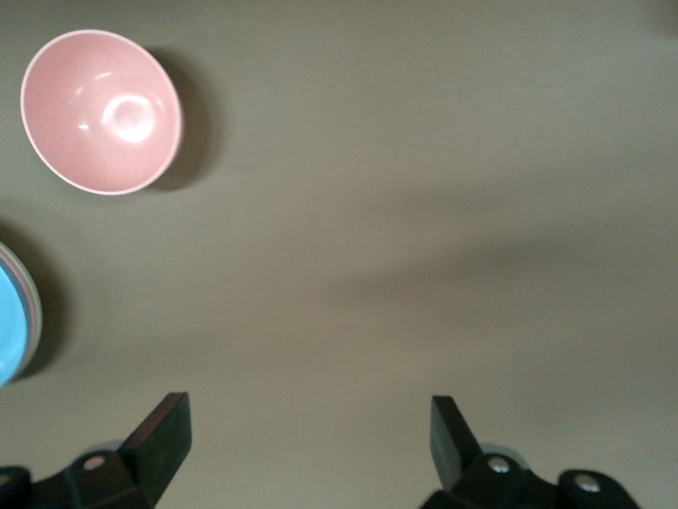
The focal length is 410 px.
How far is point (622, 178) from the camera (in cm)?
42.8
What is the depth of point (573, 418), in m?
0.49
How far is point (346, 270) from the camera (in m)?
0.45
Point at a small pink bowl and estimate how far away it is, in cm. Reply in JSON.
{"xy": [102, 117], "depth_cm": 39.4}
